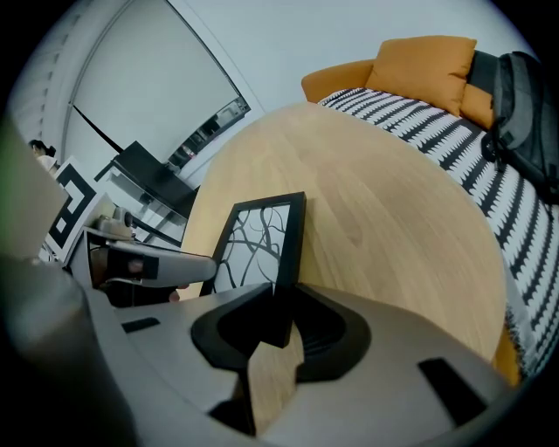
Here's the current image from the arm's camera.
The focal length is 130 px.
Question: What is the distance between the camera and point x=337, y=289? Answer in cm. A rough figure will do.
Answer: 11

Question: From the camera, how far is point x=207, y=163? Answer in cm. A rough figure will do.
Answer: 145

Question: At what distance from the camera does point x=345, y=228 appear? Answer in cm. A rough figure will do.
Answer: 13

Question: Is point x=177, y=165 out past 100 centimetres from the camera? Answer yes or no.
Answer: yes

